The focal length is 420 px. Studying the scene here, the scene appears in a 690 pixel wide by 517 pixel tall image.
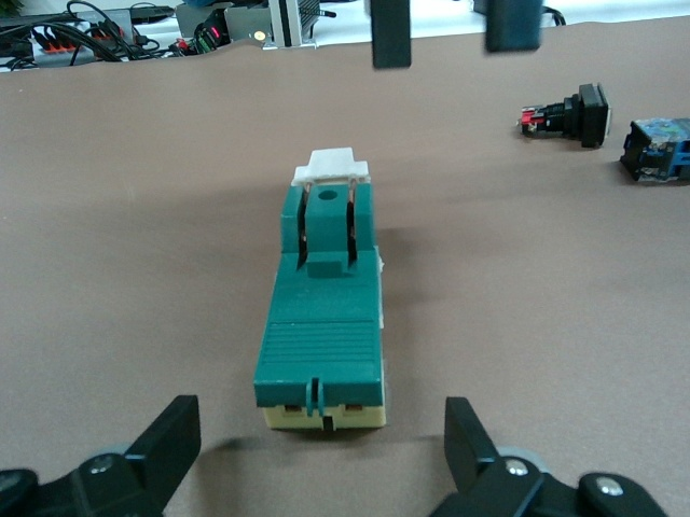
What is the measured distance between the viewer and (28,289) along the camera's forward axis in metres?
0.23

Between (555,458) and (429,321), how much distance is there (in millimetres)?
72

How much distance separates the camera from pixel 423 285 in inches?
8.23

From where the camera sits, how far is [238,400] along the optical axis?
165mm

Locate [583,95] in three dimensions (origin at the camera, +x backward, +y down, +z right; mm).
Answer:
(-315, -128, 179)

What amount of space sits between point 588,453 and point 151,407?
16.1cm

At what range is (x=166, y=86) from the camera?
52.2cm

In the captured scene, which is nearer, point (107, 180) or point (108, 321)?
point (108, 321)

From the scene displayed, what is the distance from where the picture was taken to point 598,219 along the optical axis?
0.24 m

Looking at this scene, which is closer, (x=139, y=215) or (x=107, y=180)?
(x=139, y=215)

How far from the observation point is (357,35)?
0.68m

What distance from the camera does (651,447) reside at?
140 millimetres

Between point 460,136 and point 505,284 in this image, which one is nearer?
point 505,284

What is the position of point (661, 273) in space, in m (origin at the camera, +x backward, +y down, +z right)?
(-0.205, 0.005, 0.155)

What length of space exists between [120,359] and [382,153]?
23.3 cm

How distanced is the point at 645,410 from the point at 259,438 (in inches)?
5.53

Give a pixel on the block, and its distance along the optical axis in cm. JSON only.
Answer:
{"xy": [323, 323], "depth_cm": 15.5}

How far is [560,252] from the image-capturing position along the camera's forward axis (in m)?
0.22
